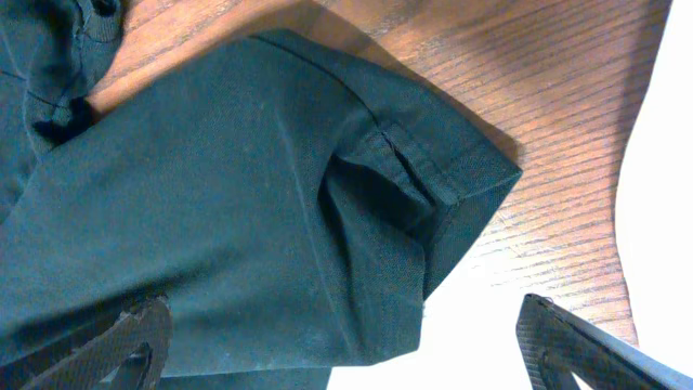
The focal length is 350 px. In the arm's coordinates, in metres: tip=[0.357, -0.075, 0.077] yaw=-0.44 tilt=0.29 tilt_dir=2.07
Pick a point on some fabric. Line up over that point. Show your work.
Fabric: at (279, 194)
Where the gripper would land: (380, 228)
Offset right in the image ≈ -0.052 m
Offset up in the image ≈ 0.012 m
Image right, in the arm's axes = (cos(yaw), sin(yaw)) = (cos(-0.44), sin(-0.44)) = (0.905, -0.426)
Image up, in the arm's axes = (-sin(yaw), cos(yaw)) = (0.426, 0.905)
Move = offset right × image right + offset up × image up = -0.052 × (0.905, -0.426) + 0.012 × (0.426, 0.905) = (-0.042, 0.033) m
Goal = tip + move = (0.357, -0.075) + (-0.042, 0.033) = (0.315, -0.042) m
Length of the move = √((-0.042)² + 0.033²) = 0.053 m
Already lined up (within 0.02 m)? 0.053 ≥ 0.02, so no
